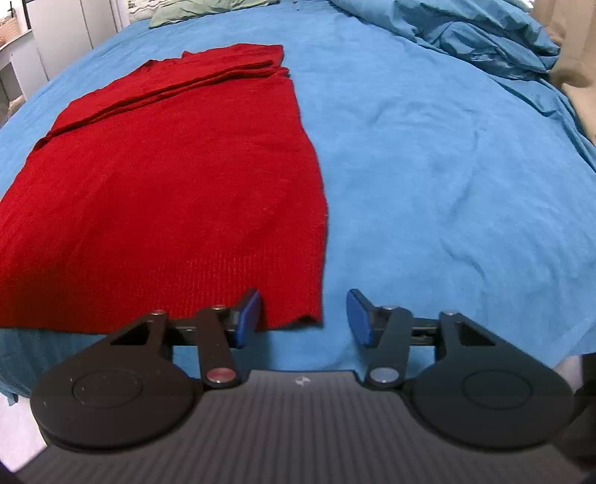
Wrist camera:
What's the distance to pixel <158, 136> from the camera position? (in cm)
about 26.5 cm
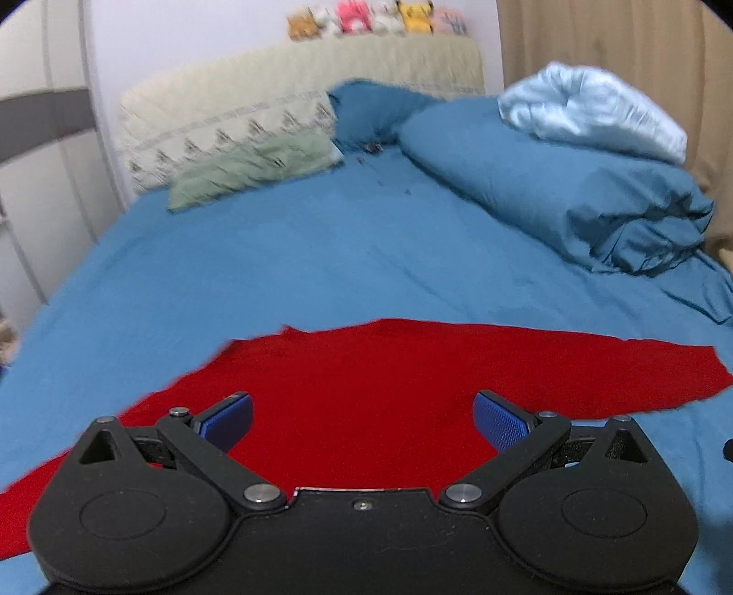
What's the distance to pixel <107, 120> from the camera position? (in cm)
about 111.9 cm
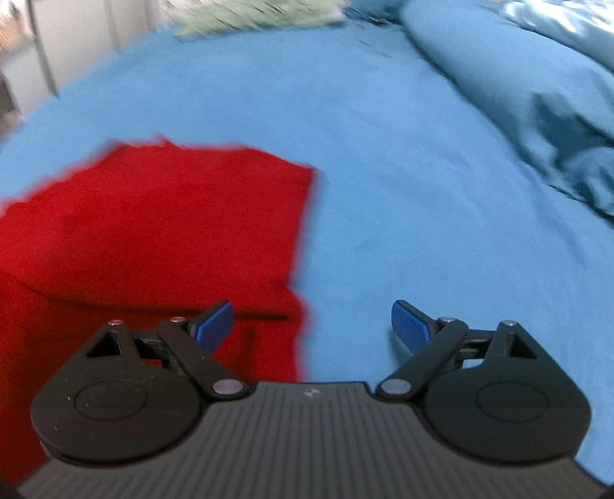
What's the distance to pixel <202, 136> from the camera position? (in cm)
about 32.6 cm
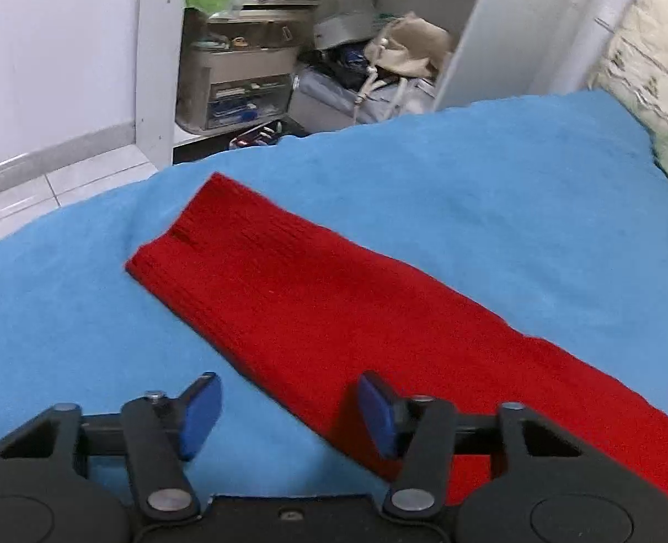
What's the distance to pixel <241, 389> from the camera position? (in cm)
about 16.2 cm
